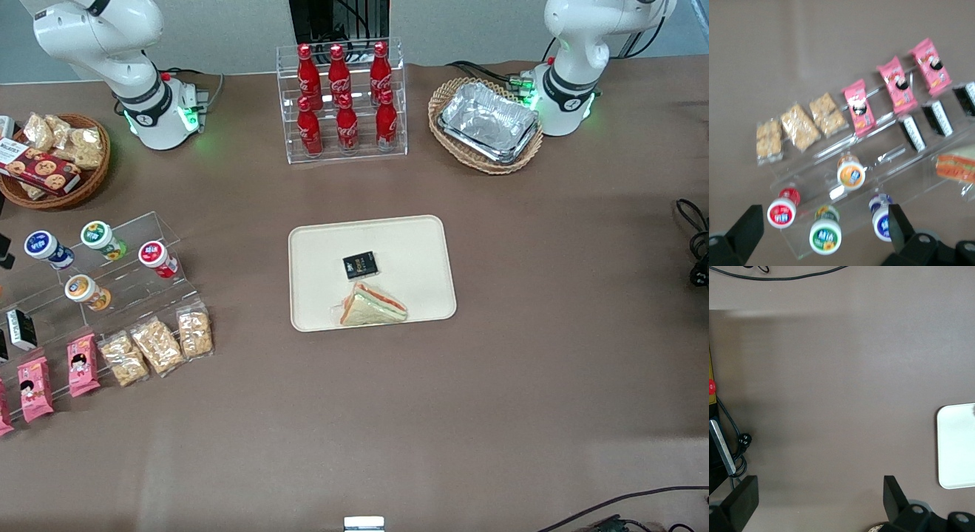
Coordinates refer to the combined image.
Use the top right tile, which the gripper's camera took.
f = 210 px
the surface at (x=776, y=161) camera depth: 0.581 m
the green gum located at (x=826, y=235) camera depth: 0.363 m
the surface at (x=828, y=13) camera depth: 0.550 m
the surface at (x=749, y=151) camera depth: 0.578 m
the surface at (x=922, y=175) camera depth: 0.589 m
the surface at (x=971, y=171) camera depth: 0.368 m
